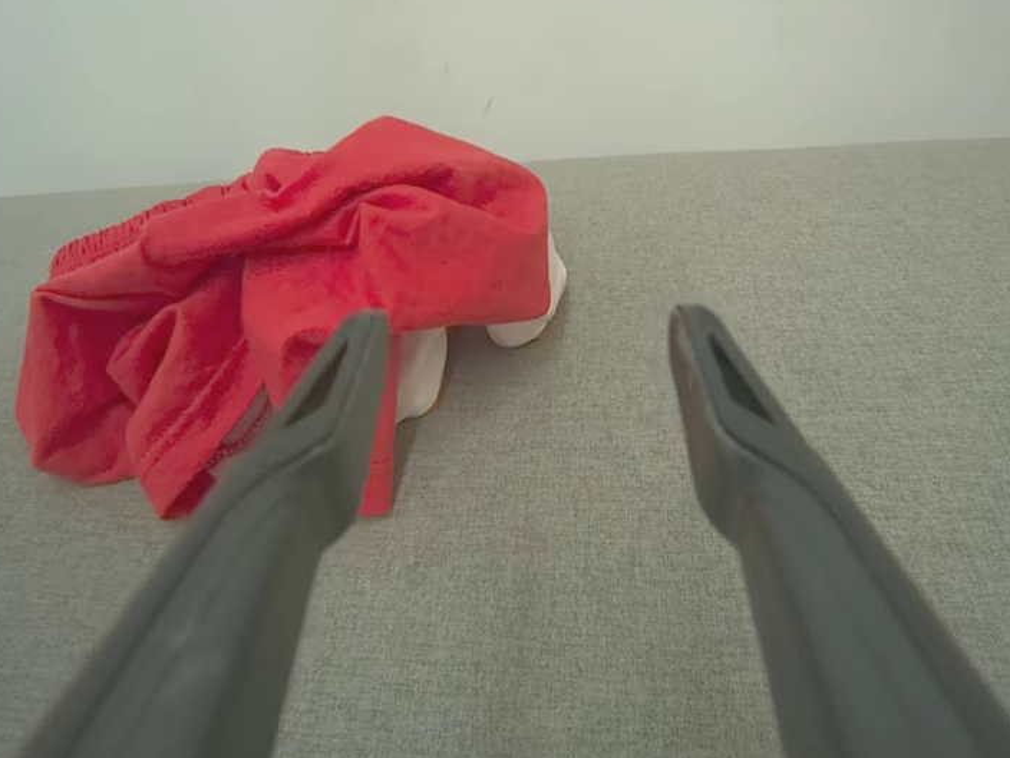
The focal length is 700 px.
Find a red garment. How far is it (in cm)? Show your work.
Position in the image: (192, 302)
Opposite edges: (26, 435), (512, 163)
Span in pixels = sqrt((512 - 26)^2 + (435 - 163)^2) = 557 px
Actual span ≈ 20.6 cm
Distance from the camera = focal length * actual span / span in pixels = 700 * 20.6 / 557 = 25.9 cm
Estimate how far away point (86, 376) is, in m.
0.255
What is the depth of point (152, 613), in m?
0.062
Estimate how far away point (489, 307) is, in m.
0.245
